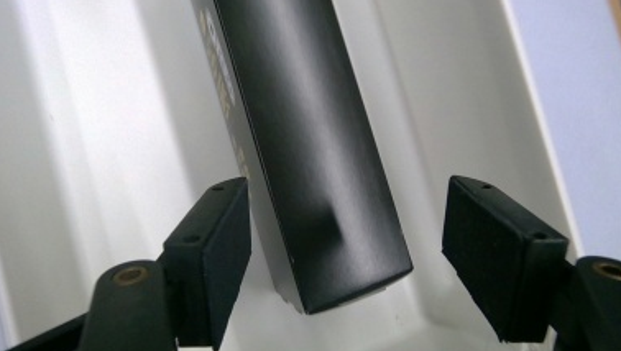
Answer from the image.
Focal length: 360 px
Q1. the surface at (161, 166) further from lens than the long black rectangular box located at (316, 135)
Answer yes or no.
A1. Yes.

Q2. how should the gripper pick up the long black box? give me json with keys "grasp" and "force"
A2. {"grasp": "close the fingers across its narrow width, on the two long sides", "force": "gentle, so the box doesn't get dented"}

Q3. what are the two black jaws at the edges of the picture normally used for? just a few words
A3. gripping and picking things up

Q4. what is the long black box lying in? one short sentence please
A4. it's lying in a white tray.

